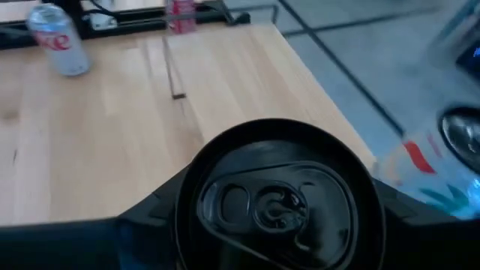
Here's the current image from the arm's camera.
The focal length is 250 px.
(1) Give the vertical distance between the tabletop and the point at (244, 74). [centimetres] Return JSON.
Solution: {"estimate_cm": 14.6}
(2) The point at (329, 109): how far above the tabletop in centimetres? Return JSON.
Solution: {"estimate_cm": 14.7}
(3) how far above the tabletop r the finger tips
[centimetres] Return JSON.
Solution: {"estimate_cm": 29.5}
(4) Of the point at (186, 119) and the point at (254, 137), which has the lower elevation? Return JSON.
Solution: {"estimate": "point at (186, 119)"}
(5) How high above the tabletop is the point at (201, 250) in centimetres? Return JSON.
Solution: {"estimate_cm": 30.5}
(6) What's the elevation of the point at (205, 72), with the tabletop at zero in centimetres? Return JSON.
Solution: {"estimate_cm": 14.6}
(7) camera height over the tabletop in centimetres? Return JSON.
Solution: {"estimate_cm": 39.5}
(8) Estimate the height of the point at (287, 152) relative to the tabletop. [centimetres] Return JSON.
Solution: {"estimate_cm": 31.0}
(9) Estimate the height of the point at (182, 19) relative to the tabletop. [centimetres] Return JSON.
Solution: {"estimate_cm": 8.0}
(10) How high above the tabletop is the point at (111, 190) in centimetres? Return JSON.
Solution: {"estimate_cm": 0.0}
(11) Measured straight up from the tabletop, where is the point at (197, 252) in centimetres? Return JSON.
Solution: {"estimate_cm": 30.5}
